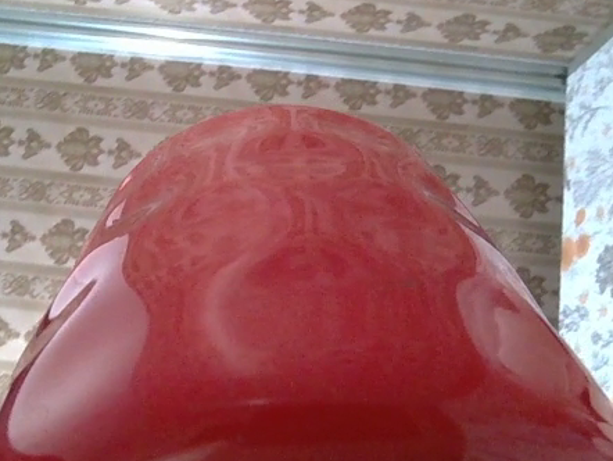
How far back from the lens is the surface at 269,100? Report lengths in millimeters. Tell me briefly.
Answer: The distance from the camera to the surface at 269,100 is 840 millimeters.
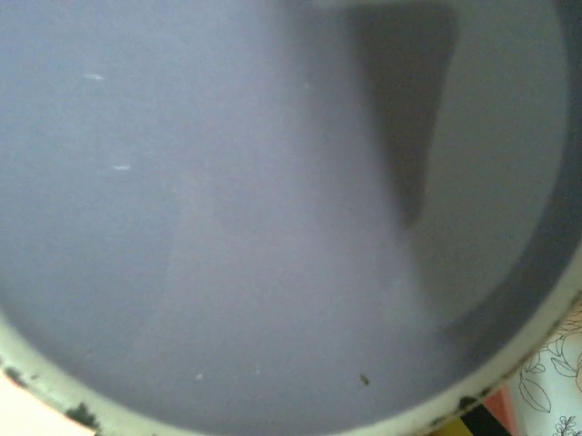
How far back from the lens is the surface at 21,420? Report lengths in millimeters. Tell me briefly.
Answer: The distance from the camera to the surface at 21,420 is 141 millimeters.
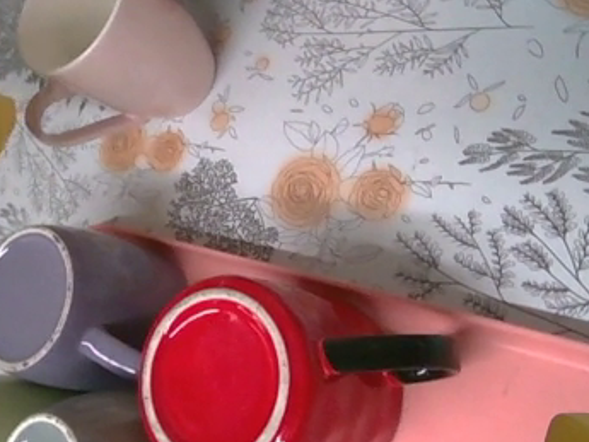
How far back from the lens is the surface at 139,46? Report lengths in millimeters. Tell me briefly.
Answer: The distance from the camera to the surface at 139,46 is 342 millimeters.
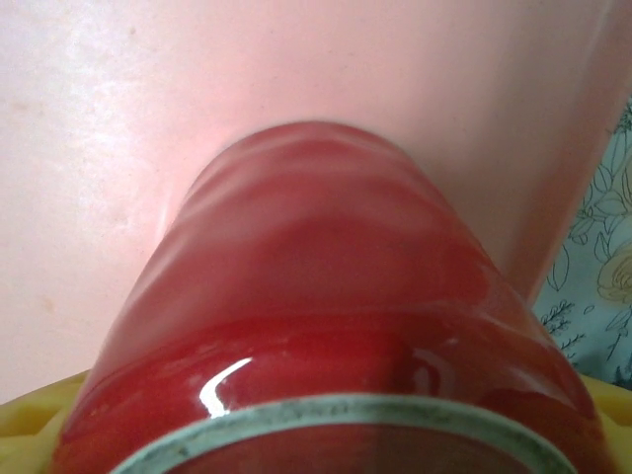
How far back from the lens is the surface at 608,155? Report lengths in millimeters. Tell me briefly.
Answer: The distance from the camera to the surface at 608,155 is 121 millimeters.
